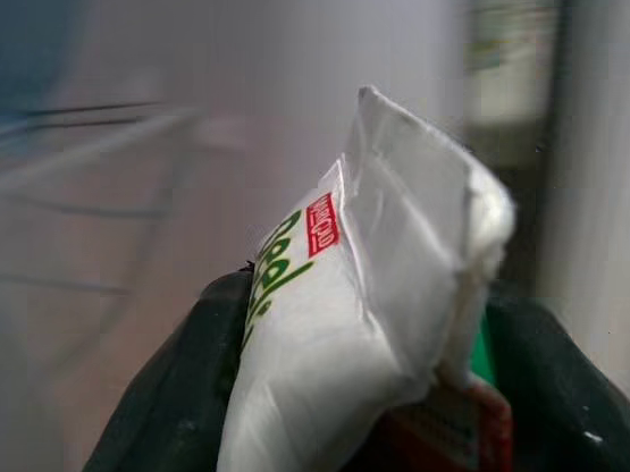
The point at (127, 284) is how far from the camera?
a. 0.29 m
b. 0.06 m
c. 0.03 m
d. 0.13 m
a
Has the point at (623, 87) got more than 0.07 m of space between it and the camera?
a. No
b. Yes
b
How far is it from the point at (629, 27) over to the point at (43, 109)?
a. 0.13 m
b. 0.26 m
c. 0.06 m
d. 0.03 m
b
